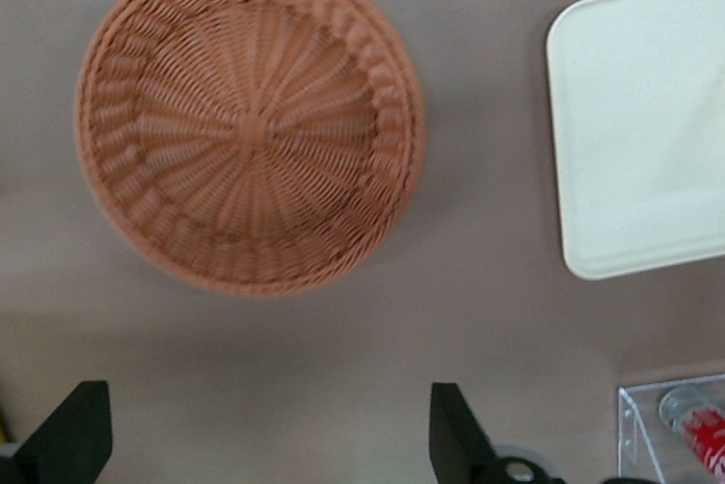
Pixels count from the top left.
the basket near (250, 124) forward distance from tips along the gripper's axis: 0.35 m
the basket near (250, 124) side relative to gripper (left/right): left
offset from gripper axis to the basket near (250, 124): 0.04 m to the left / 0.08 m up
